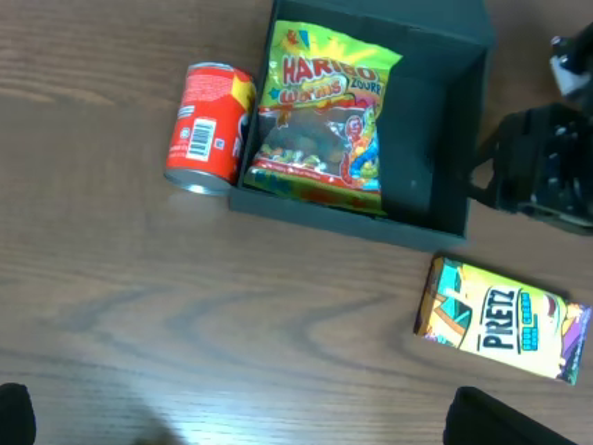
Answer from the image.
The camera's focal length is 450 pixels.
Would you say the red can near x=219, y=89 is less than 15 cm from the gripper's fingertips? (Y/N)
N.
